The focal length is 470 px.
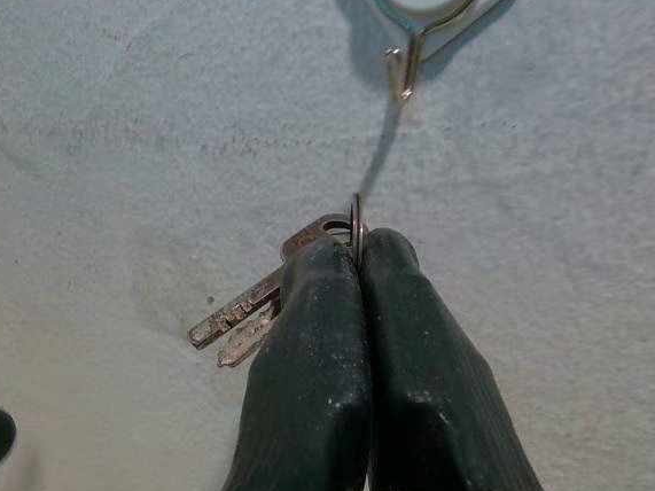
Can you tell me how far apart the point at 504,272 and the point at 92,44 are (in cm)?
18.4

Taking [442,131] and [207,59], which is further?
[207,59]

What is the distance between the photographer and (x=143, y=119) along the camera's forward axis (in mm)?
189

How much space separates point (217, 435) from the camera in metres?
0.227

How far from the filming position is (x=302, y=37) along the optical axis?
151mm

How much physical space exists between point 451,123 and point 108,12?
0.142m

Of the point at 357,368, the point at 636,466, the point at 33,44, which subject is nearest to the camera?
the point at 357,368

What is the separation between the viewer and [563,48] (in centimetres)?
12.0

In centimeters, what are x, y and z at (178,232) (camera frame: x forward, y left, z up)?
(19.9, 6.4, 0.6)

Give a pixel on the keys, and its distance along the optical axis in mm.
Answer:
[257, 304], 105 mm

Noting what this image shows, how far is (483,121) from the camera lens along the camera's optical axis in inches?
5.29

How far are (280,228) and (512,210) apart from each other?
0.082m

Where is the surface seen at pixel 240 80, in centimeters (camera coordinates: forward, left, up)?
(16.5, 3.1, 5.9)

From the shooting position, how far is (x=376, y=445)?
63mm

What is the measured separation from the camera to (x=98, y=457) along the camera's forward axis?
0.284 m

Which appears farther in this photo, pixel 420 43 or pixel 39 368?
pixel 39 368

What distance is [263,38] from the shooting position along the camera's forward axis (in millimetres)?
157
